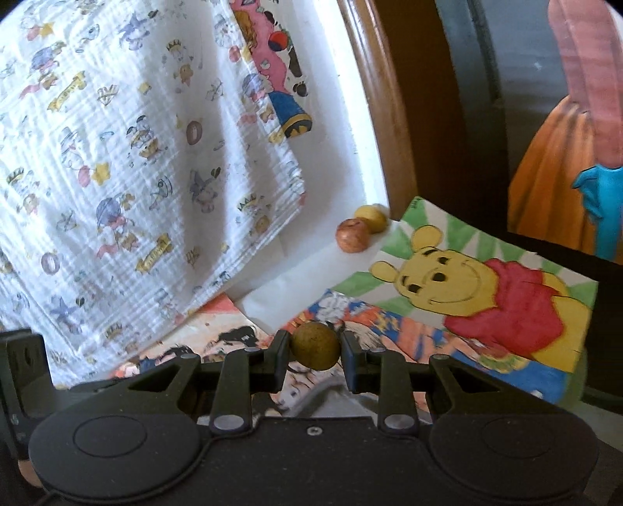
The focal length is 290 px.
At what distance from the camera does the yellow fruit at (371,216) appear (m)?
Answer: 0.565 m
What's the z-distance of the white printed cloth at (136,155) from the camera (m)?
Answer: 0.320 m
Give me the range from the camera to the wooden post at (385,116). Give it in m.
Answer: 0.454 m
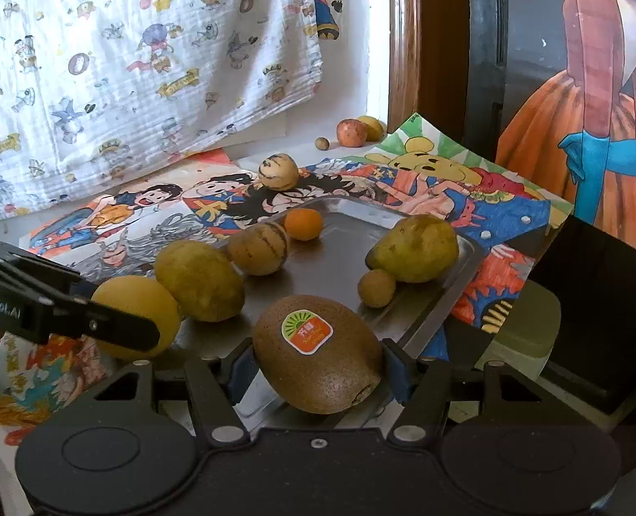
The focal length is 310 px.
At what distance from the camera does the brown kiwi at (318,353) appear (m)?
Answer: 0.114 m
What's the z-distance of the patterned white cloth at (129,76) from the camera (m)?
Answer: 0.337 m
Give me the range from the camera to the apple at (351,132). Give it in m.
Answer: 0.583 m
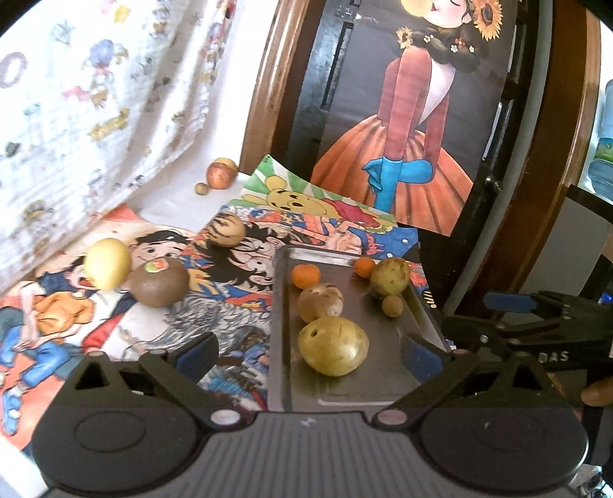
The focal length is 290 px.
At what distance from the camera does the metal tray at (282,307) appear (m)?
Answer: 0.300 m
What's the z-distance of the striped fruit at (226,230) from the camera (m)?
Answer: 0.376 m
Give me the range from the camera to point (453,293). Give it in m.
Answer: 1.157 m
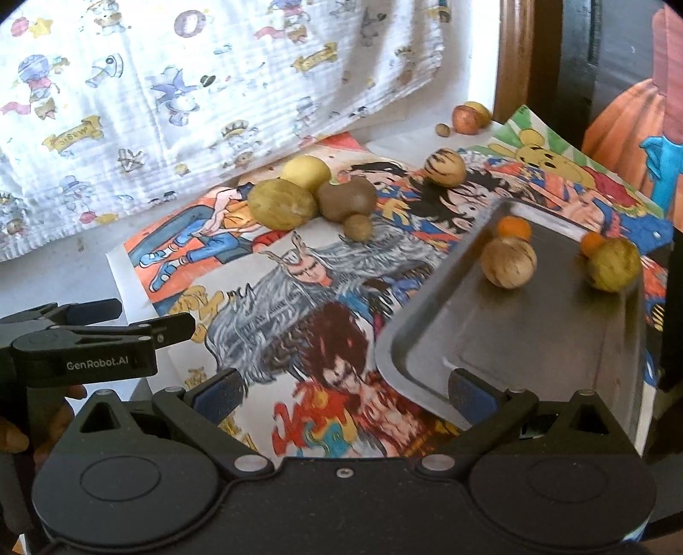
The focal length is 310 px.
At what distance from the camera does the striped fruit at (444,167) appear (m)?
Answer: 0.360 m
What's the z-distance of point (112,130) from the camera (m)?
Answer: 0.240 m
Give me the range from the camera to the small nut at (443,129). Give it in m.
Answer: 0.523 m
